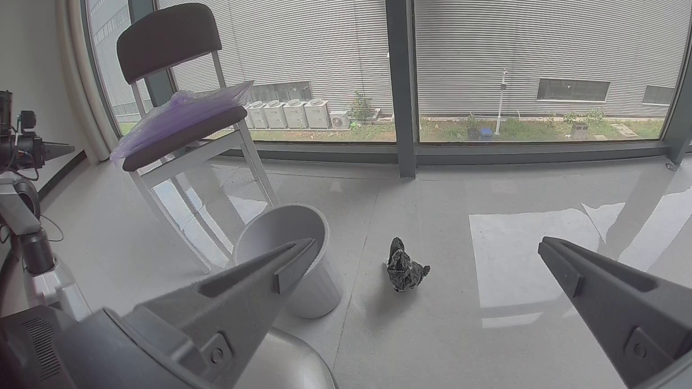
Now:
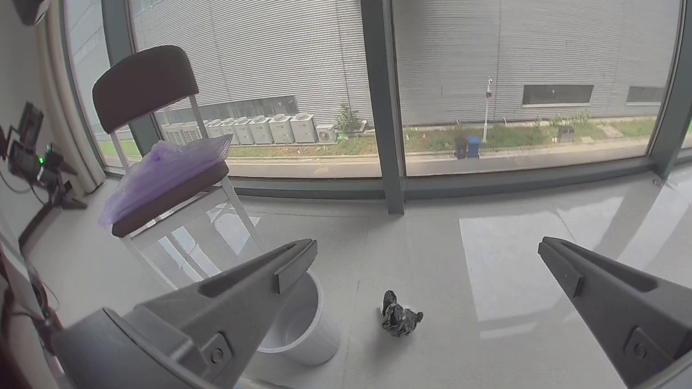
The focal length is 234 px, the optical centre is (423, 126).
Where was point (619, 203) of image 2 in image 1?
[632, 185]
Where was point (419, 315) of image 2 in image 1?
[425, 268]
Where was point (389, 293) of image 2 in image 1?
[397, 240]
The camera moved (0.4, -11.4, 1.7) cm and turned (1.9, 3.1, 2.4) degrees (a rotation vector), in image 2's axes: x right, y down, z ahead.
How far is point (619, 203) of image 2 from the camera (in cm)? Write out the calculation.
In image 1: (632, 185)
Lens distortion: too large to triangulate
Estimated depth ≈ 84.0 cm
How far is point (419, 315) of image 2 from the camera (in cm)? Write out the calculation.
In image 1: (425, 268)
Lens distortion: too large to triangulate
Estimated depth ≈ 50.2 cm
